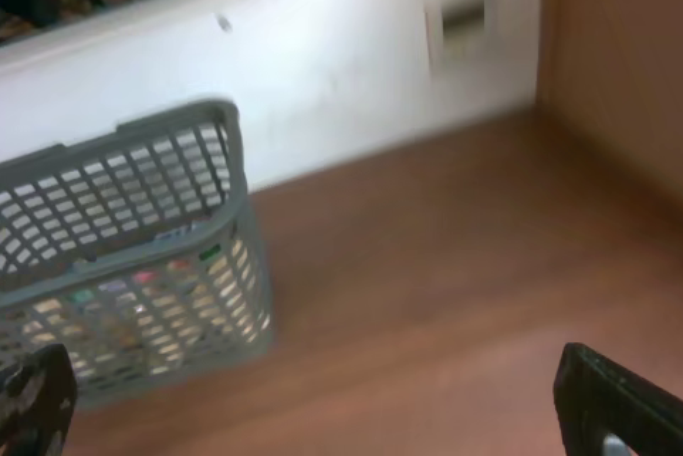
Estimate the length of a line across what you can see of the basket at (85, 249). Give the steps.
True size ≈ 36.7 cm
Edges: (31, 154), (105, 401)
Size in the image = √((105 - 31)² + (401 - 154)²) = 258 px
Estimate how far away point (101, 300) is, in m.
0.487
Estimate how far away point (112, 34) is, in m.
0.720
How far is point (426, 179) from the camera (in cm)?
85.4
